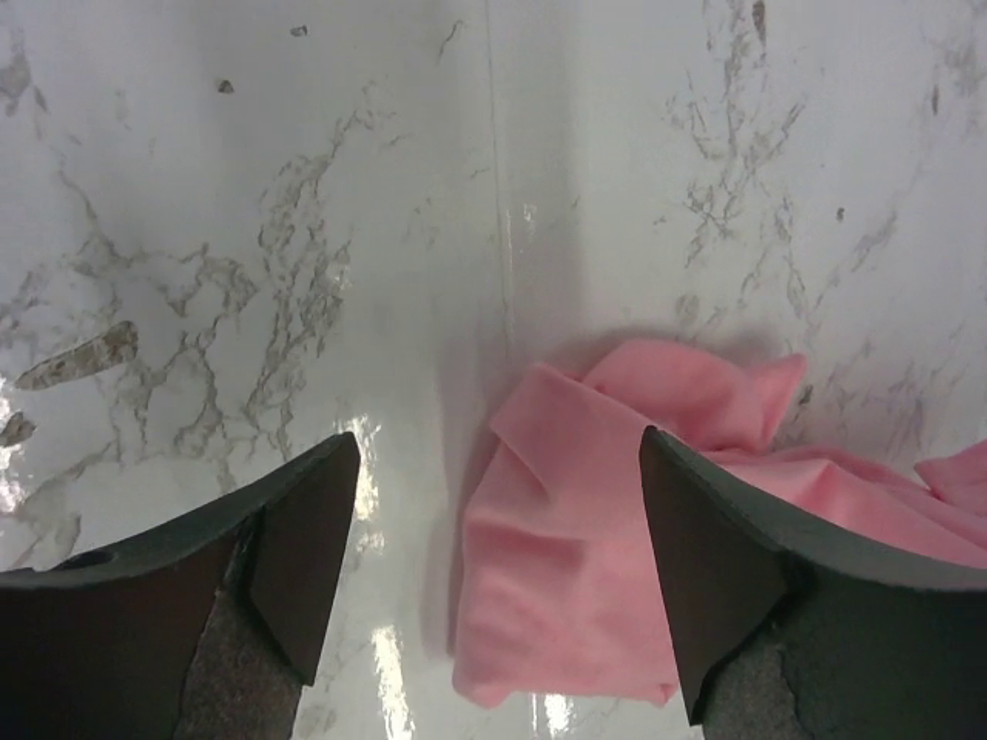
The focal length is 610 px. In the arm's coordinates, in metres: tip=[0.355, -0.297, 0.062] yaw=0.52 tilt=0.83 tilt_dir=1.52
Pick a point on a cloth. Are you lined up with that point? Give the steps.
Cloth: pixel (560, 600)
Going straight down, the gripper lands at: (426, 407)
Error right in the picture ≈ 0.030 m
Error up in the picture ≈ -0.060 m
Picture right, in the arm's axes = (cos(yaw), sin(yaw)) = (cos(0.52), sin(0.52)) = (0.868, 0.497)
Picture up, in the arm's axes = (-sin(yaw), cos(yaw)) = (-0.497, 0.868)
Move = error right × picture right + error up × picture up = 0.030 × (0.868, 0.497) + (-0.060) × (-0.497, 0.868) = (0.056, -0.037) m
New position = tip + move = (0.355, -0.297) + (0.056, -0.037) = (0.411, -0.334) m
Distance to move = √(0.056² + (-0.037)²) = 0.067 m
Lined up (within 0.02 m)? 0.067 ≥ 0.02, so no
